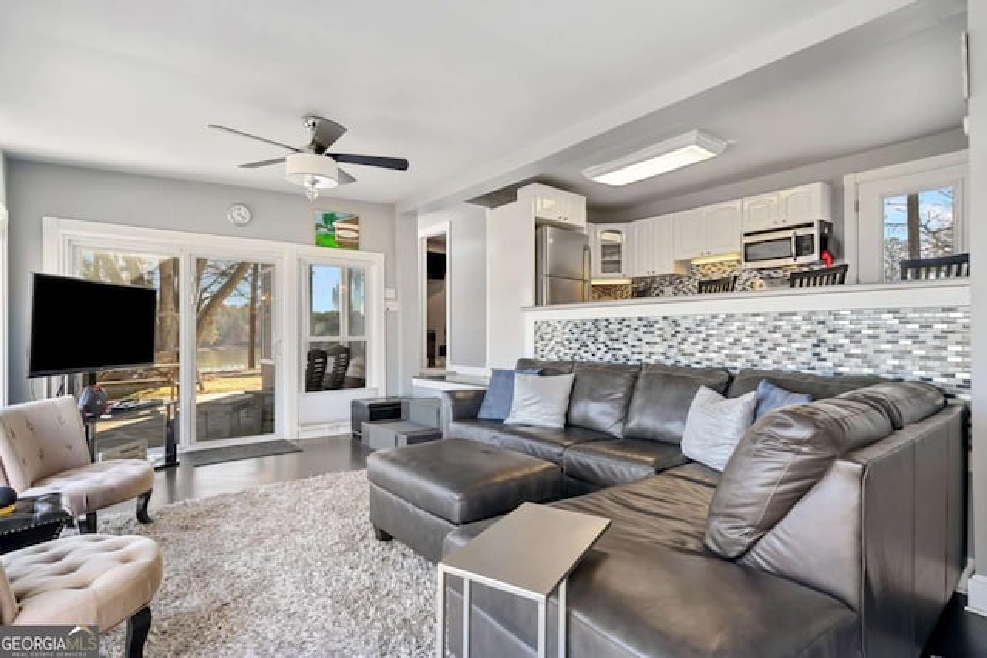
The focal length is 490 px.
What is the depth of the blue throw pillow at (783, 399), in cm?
250.2
